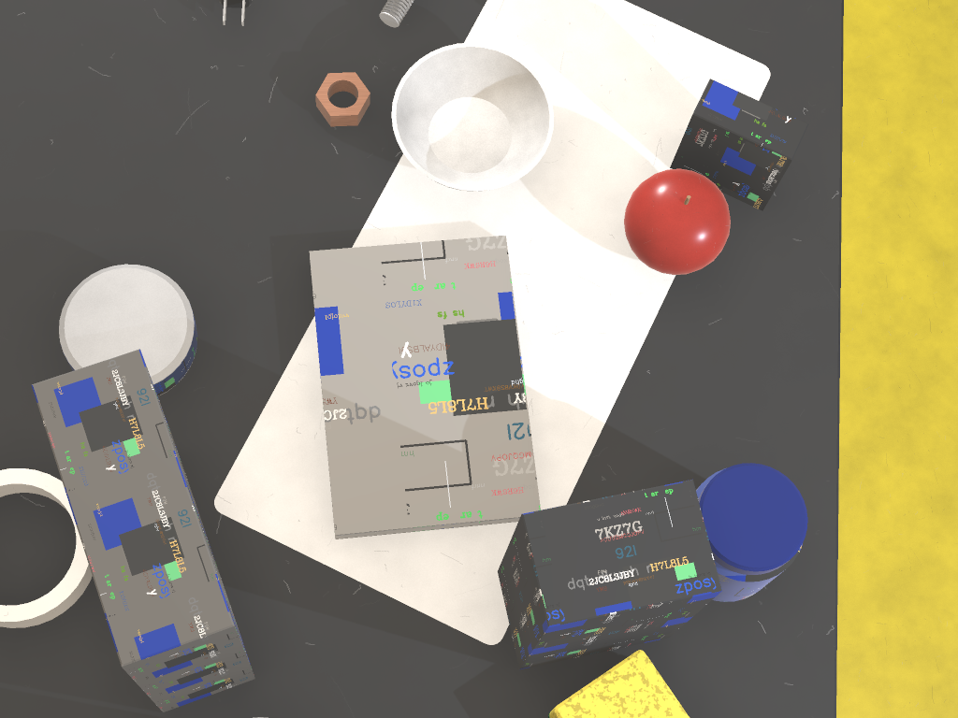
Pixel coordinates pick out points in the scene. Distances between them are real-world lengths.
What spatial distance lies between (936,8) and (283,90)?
1307mm

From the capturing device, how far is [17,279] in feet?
3.781

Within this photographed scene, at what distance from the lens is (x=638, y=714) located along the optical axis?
105.8 cm

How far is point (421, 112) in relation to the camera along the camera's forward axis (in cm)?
119.8

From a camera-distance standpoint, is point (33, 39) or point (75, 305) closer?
point (75, 305)

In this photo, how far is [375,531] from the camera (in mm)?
1115

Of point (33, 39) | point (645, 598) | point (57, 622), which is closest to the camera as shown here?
point (645, 598)

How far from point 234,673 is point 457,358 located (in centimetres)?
25.1

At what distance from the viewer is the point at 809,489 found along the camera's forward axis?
114.6cm

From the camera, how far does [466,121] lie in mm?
1205

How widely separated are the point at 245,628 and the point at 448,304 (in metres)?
0.247

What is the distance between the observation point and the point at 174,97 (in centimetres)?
120.0

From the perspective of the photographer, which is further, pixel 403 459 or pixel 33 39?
pixel 33 39

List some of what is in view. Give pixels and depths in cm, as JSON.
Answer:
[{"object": "jar", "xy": [751, 526], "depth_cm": 103.8}, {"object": "box", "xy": [739, 144], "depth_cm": 113.5}]

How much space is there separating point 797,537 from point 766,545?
2.0cm

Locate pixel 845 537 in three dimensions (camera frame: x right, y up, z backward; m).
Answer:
(0.426, -0.207, -2.040)

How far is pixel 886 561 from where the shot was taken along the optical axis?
2035 mm

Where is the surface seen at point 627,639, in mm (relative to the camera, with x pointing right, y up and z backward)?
(90, -172, -1071)
